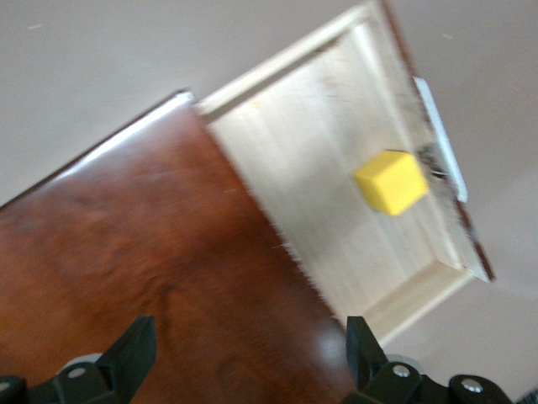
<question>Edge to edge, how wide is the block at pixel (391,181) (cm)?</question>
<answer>It's about 6.7 centimeters across.</answer>
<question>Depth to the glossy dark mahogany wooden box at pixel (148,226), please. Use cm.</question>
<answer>24.4 centimeters.</answer>
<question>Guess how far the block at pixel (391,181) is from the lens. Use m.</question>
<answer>0.333 meters or so.</answer>
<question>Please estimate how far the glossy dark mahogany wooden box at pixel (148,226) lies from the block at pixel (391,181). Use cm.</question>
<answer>approx 23.7 centimeters</answer>
